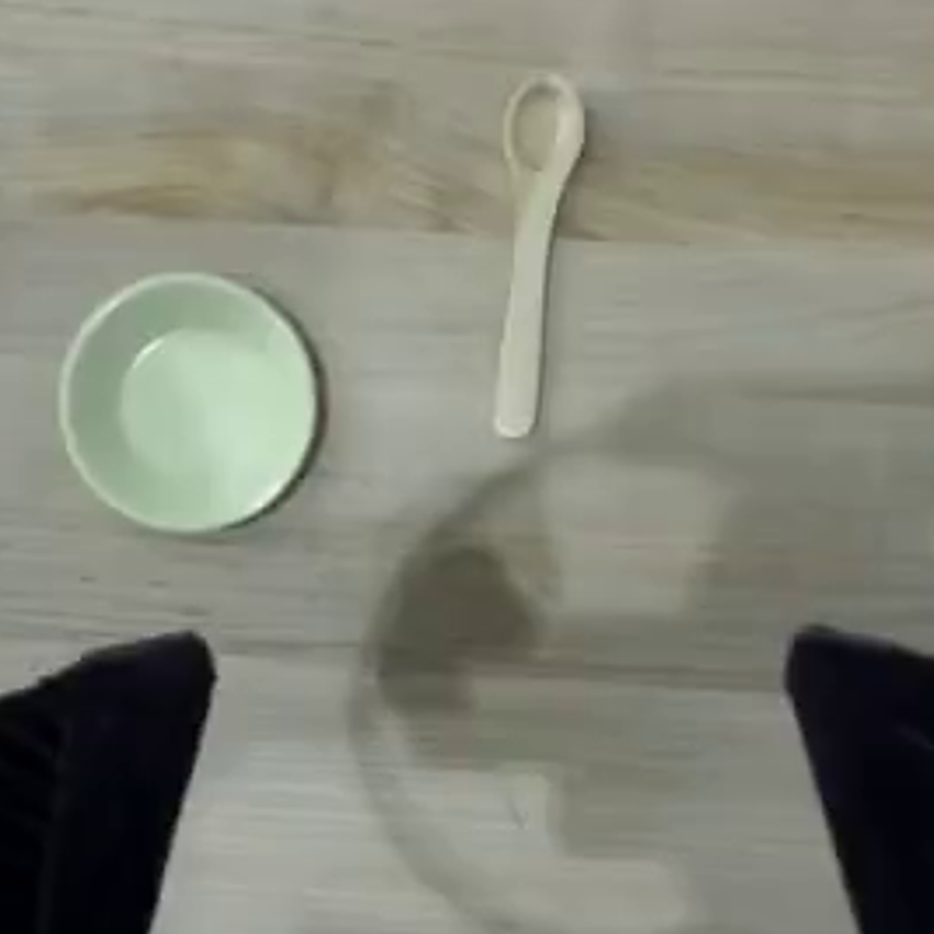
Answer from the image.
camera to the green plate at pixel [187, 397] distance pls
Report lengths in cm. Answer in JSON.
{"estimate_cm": 40}
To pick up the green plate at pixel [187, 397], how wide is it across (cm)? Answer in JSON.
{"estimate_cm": 8}
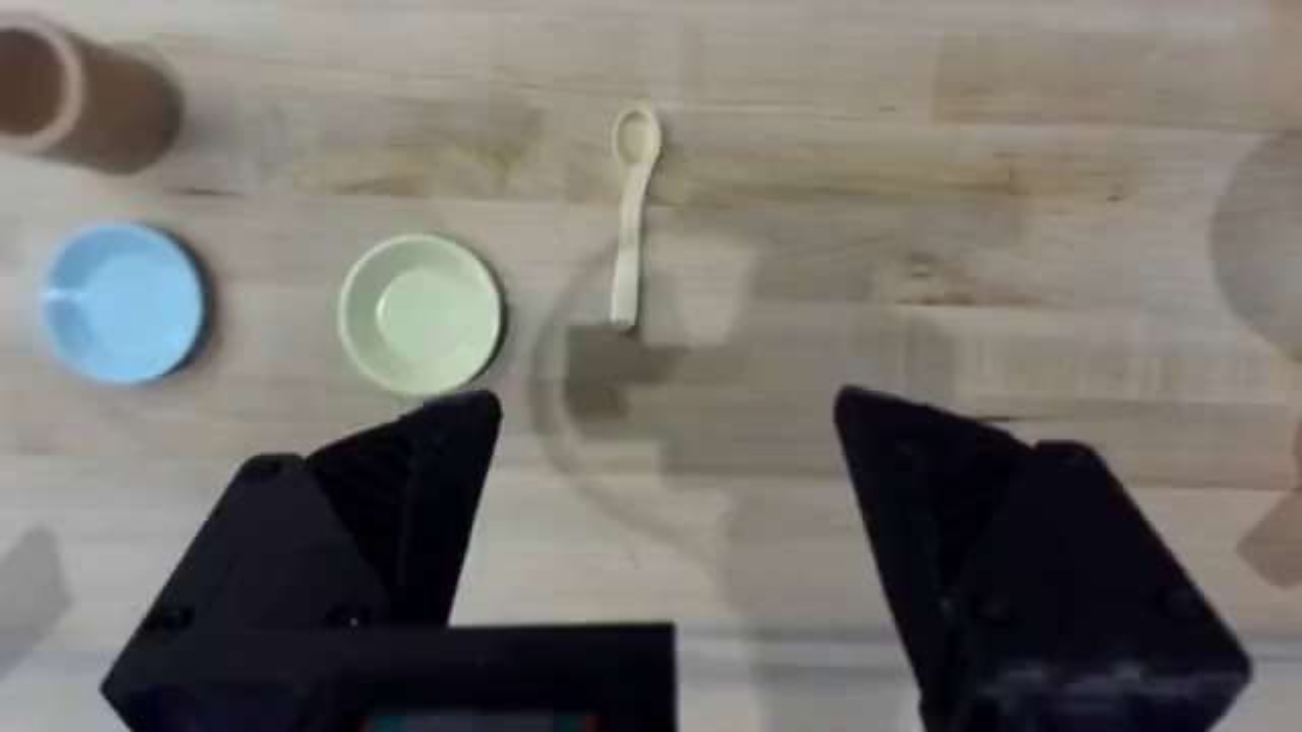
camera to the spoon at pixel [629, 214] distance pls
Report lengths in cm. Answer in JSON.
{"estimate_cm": 37}
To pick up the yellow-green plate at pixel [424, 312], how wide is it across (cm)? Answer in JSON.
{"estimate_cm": 8}
